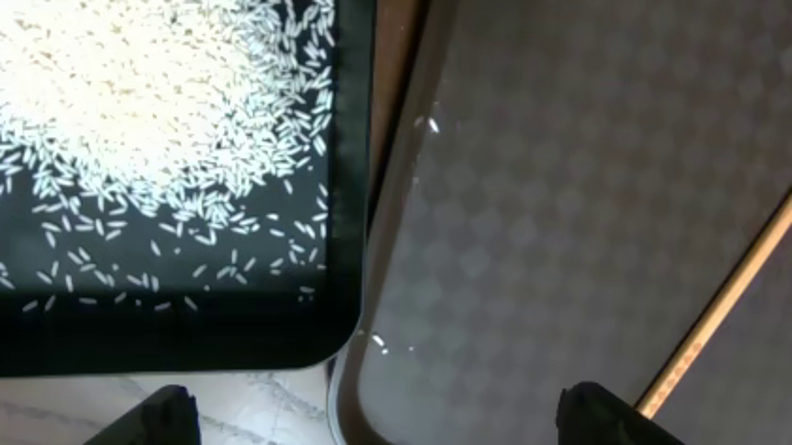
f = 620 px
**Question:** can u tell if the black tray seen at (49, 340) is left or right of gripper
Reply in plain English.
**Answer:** Looks like left.

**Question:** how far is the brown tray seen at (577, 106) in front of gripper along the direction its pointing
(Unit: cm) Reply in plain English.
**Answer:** I'd say 18.6 centimeters.

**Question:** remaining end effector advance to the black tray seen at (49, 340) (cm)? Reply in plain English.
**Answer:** Around 11.2 centimeters to go.

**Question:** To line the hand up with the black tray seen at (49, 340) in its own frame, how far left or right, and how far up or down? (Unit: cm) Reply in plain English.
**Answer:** Move the gripper 12.1 centimeters left and 7.6 centimeters down.

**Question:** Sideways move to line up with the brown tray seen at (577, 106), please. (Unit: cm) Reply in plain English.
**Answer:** Maybe 8.9 centimeters right.

